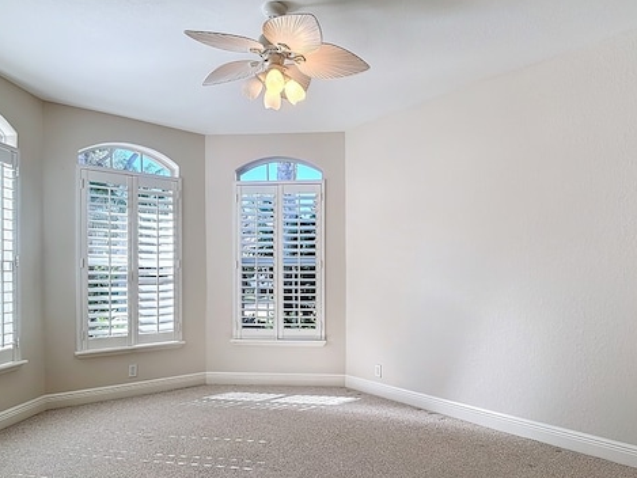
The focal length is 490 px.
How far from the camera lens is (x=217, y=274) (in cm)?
546

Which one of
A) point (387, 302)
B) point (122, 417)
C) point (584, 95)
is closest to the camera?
point (584, 95)

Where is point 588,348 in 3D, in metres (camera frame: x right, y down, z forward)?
(1.86, 0.76, 3.36)

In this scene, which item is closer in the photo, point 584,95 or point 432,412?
point 584,95

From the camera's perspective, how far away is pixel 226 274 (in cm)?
546

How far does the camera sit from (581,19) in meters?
3.10

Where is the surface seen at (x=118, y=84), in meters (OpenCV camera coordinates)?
(-1.64, -1.26, 4.10)

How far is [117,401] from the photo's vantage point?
4.69 meters

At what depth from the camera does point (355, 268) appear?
5289 mm

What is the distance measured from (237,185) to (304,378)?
89.5 inches

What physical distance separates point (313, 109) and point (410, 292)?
198 cm

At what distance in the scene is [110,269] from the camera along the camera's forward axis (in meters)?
4.74

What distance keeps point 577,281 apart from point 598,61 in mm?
1496

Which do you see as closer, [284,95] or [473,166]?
[284,95]

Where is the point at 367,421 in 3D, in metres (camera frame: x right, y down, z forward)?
(0.41, 1.54, 4.06)

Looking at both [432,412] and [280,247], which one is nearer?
[432,412]

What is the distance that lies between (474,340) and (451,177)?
1419mm

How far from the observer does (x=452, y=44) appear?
3420mm

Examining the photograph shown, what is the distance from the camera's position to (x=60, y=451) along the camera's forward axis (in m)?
3.37

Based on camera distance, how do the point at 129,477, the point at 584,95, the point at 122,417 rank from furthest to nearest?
the point at 122,417, the point at 584,95, the point at 129,477

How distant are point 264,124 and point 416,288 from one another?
232 centimetres

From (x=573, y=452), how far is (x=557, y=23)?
2835mm

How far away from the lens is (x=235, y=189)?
5503 mm
